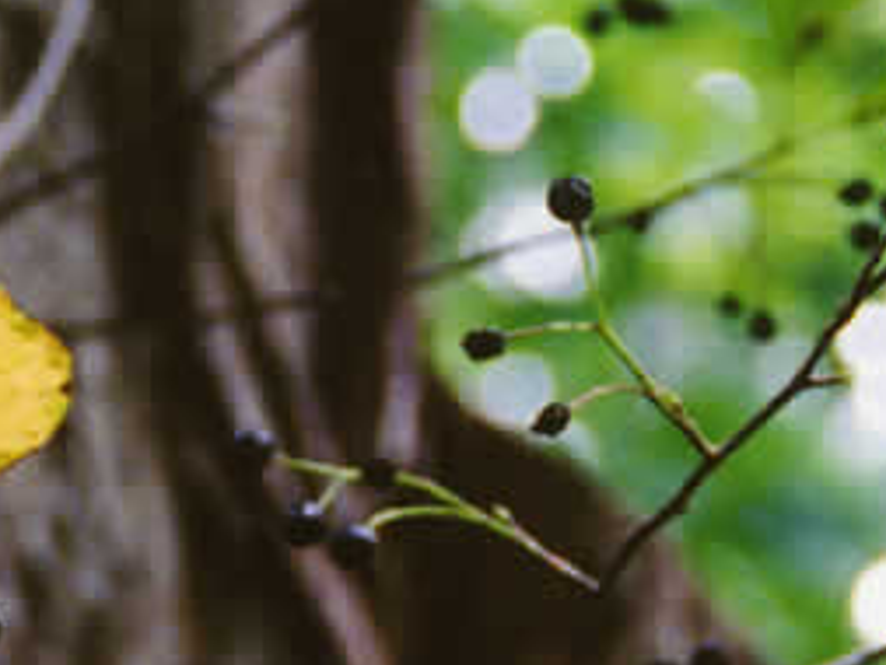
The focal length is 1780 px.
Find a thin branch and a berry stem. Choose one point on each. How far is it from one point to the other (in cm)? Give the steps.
Thin branch: pixel (838, 663), depth: about 25.2 cm
Berry stem: pixel (632, 358), depth: about 20.7 cm
Difference in the image plane: about 5.4 cm
Depth difference = 25.2 - 20.7 = 4.5 cm
Straight-line distance = sqrt(difference in the image plane^2 + depth difference^2) = sqrt(5.4^2 + 4.5^2) = 7.0 cm
